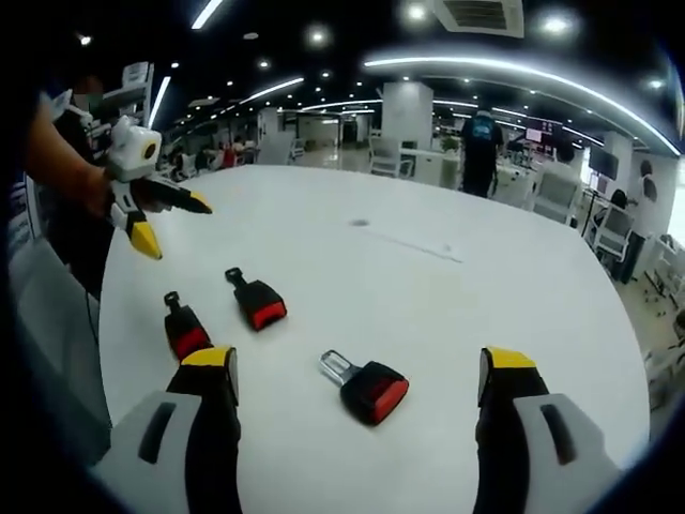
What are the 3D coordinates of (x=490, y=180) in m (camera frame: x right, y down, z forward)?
(1.526, -0.788, 1.983)

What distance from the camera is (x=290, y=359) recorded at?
0.227 m

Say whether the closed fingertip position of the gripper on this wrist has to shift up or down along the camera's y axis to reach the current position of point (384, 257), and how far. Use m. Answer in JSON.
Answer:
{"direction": "up", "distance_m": 0.055}

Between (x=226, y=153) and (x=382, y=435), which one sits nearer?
(x=382, y=435)

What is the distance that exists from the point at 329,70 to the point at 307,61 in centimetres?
54.1

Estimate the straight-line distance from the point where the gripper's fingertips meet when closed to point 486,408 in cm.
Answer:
8.2

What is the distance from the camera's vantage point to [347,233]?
527 millimetres

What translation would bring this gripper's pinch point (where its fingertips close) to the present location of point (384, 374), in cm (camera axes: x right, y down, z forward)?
(2.9, 4.7, 5.7)

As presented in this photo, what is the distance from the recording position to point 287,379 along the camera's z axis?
20.4cm

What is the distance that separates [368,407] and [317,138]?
238.19 inches

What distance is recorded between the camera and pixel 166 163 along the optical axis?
3129 mm

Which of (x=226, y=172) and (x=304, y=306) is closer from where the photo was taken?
(x=304, y=306)

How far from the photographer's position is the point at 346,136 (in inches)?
203.60

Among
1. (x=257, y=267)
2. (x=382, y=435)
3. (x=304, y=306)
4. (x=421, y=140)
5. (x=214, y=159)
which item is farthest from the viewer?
(x=421, y=140)

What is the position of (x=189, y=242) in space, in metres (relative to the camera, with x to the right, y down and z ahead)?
(-0.410, -0.030, 0.483)

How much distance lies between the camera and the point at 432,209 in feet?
2.394

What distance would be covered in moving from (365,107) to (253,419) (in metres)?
6.042

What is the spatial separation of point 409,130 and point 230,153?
3.750m

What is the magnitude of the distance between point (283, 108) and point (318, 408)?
21.141ft

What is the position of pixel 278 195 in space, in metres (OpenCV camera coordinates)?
(-0.270, -0.229, 0.835)

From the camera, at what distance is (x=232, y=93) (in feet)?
13.018

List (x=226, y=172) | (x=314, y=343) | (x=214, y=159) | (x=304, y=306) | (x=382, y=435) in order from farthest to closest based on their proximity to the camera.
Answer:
(x=214, y=159) > (x=226, y=172) > (x=304, y=306) > (x=314, y=343) > (x=382, y=435)

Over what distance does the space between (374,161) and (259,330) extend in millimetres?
2682

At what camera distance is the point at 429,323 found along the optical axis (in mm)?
277

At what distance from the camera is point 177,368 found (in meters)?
0.187

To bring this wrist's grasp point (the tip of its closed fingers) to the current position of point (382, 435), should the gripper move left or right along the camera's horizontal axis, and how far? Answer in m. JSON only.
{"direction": "right", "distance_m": 0.027}

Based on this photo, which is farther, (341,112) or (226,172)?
(341,112)
